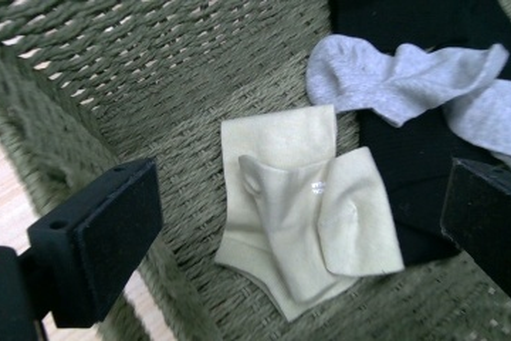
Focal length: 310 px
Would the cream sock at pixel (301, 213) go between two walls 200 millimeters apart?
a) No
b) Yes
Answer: b
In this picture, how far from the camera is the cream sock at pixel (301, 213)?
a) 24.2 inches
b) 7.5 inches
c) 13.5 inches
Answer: b
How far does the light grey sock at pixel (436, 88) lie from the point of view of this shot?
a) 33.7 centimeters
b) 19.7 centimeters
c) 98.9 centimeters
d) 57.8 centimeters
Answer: b
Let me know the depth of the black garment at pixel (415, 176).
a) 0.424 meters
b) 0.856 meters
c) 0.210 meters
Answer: c
